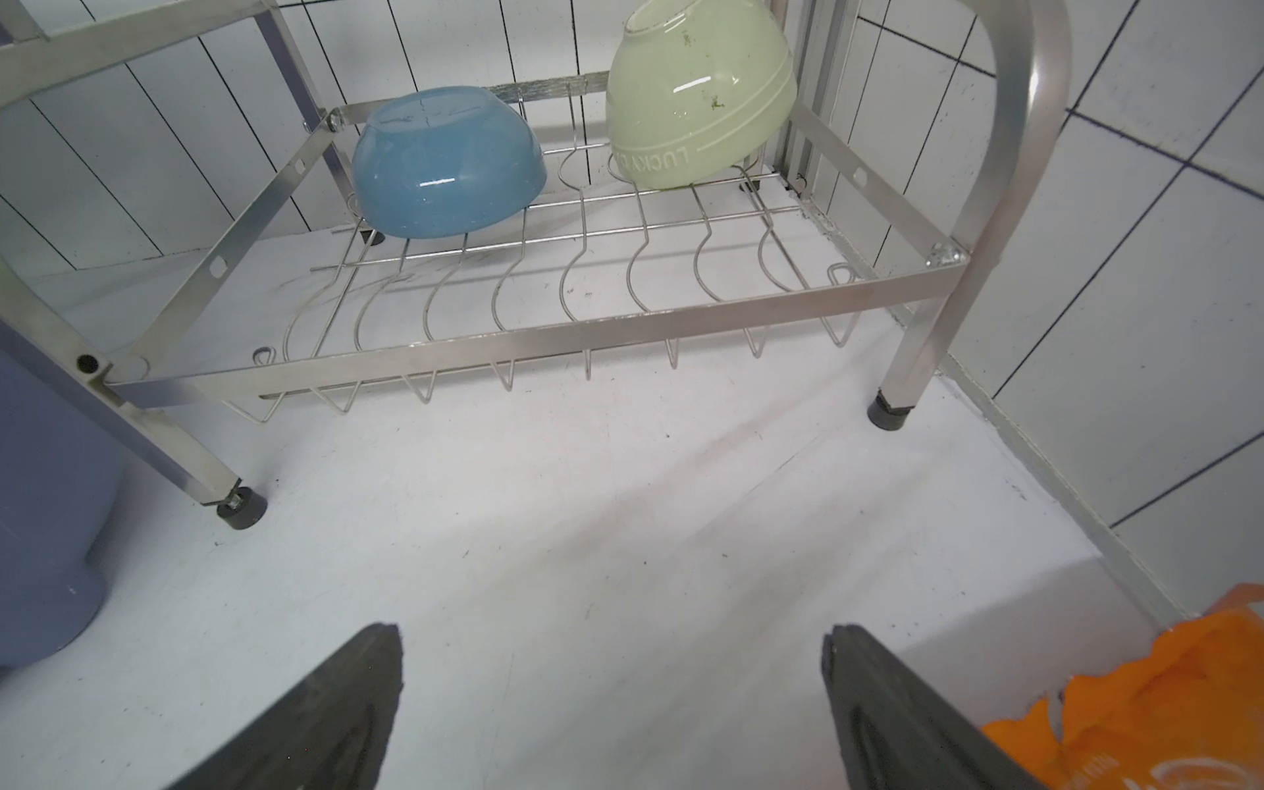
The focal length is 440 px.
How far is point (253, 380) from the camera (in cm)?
15.4
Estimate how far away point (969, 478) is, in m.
0.19
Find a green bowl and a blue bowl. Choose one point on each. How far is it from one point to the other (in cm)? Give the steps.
Green bowl: pixel (698, 96), depth: about 22.2 cm
Blue bowl: pixel (447, 163), depth: about 23.3 cm
Offset in the image plane: about 13.2 cm
Depth offset = 23.3 - 22.2 = 1.1 cm
Straight-line distance = sqrt(offset in the image plane^2 + depth offset^2) = sqrt(13.2^2 + 1.1^2) = 13.2 cm
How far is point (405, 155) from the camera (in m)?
0.23
